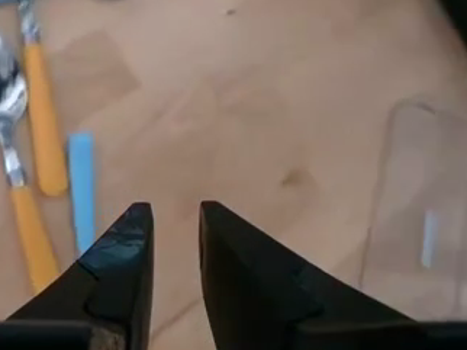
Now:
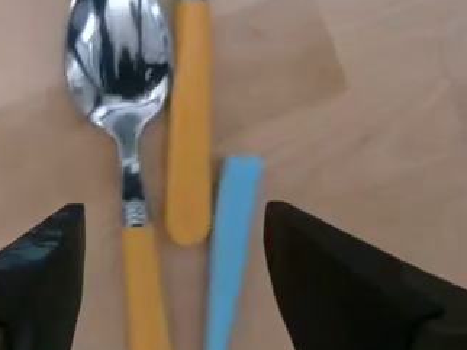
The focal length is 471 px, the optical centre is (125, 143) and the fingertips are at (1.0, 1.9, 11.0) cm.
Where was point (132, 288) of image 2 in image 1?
[22, 228]
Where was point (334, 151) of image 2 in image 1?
[139, 126]
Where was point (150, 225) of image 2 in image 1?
[27, 185]
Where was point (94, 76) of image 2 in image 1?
out of view
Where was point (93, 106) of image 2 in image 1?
out of view
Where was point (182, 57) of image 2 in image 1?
[31, 79]
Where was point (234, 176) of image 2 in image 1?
[76, 147]
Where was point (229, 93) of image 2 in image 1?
[65, 98]
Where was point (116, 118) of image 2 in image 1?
out of view
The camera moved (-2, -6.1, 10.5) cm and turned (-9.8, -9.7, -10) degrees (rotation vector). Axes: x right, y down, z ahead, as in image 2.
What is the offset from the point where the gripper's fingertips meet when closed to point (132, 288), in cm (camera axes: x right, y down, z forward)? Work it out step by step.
Same point in image 1: (22, 228)
Lens distortion: small
Without the rotation = (22, 228) rotated by (9.8, 9.7, 10) degrees = (98, 134)
Parallax in y = 134 - 288 = -154 px
Pixels from centre = 134 - 143 = -9 px
Depth = (focal length × move down - pixels from centre × move ahead) / parallax = (471 × (-6.1) - (-9) × 10.5) / (-154) = (-2873.1 - (-94.5)) / (-154) = -2778.6 / (-154) = 18.0 cm
Right of the camera = (x - centre x) × depth / focal length = (132 - 125) × 18.0 / 471 = 0.3 cm
Down from the camera = (y - centre y) × depth / focal length = (288 - 143) × 18.0 / 471 = 5.5 cm
Offset = (right, down, depth) - fingertips = (0.3, 5.5, 18.0) - (1.0, 1.9, 11.0) = (-0.7, 3.6, 7.0) cm
Between the fingers? no
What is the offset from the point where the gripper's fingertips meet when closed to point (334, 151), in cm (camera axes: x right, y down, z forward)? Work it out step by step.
Same point in image 1: (139, 126)
Lens distortion: small
Without the rotation = (139, 126) rotated by (9.8, 9.7, 10) degrees = (231, 53)
Parallax in x = 231 - 334 = -103 px
Pixels from centre = 231 - 125 = 106 px
Depth = (focal length × move right - pixels from centre × move ahead) / parallax = (471 × (-2) - 106 × 10.5) / (-103) = (-942 - 1113) / (-103) = -2055 / (-103) = 20.0 cm
Right of the camera = (x - centre x) × depth / focal length = (334 - 125) × 20.0 / 471 = 8.9 cm
Down from the camera = (y - centre y) × depth / focal length = (151 - 143) × 20.0 / 471 = 0.3 cm
Offset = (right, down, depth) - fingertips = (8.9, 0.3, 20.0) - (1.0, 1.9, 11.0) = (7.9, -1.6, 9.0) cm
Between the fingers? no
